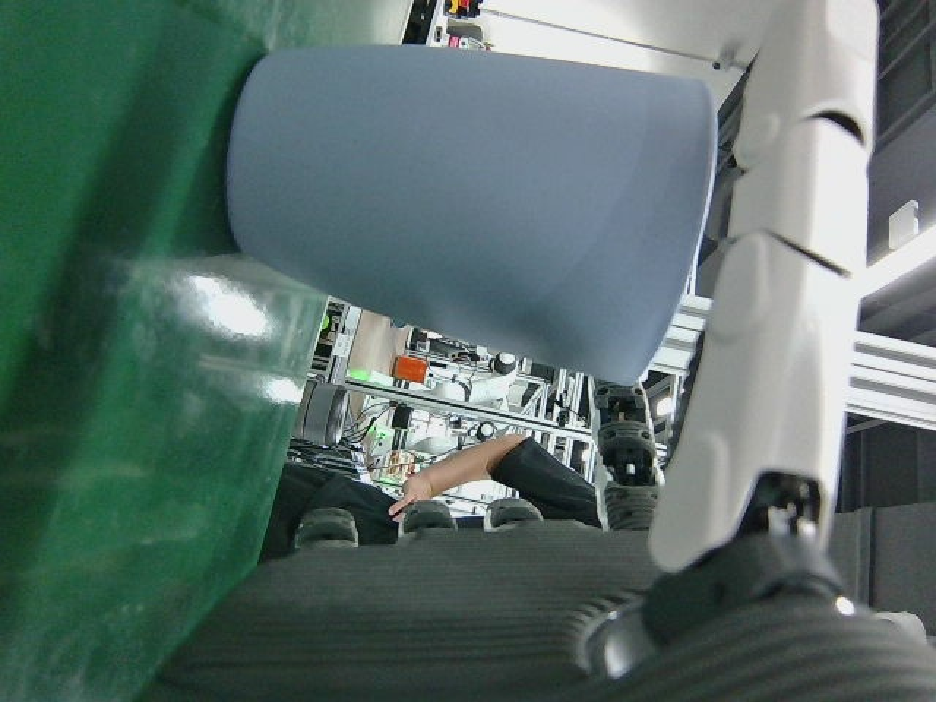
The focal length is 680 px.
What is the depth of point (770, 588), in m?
0.084
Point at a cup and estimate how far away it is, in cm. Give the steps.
Pixel: (468, 204)
Edge pixels: (227, 167), (700, 237)
Size in the image = √((700 − 227)² + (237 − 167)²) = 478 px
Physical size ≈ 10.5 cm
Distance = focal length × physical size ÷ size in the image = 680 × 10.5 ÷ 478 = 14.9 cm
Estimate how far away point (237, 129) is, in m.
0.152
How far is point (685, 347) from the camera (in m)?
0.533
